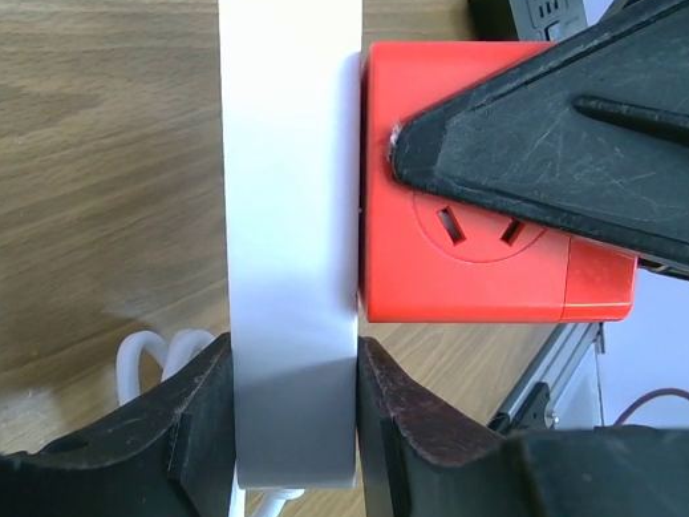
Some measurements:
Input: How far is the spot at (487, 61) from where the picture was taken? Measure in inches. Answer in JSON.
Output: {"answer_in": 4.0}
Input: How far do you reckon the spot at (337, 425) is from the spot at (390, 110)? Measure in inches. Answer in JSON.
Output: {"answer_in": 3.0}
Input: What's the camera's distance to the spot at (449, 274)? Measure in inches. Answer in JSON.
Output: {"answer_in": 4.3}
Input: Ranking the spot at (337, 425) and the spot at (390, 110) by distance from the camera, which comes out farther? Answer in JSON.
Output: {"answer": "spot at (337, 425)"}
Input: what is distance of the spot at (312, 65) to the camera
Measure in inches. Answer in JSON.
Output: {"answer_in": 4.4}
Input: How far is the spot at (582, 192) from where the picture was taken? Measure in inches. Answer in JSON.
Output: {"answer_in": 3.9}
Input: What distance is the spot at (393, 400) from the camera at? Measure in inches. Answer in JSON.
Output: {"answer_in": 3.7}
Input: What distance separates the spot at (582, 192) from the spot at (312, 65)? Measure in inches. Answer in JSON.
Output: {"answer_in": 2.4}
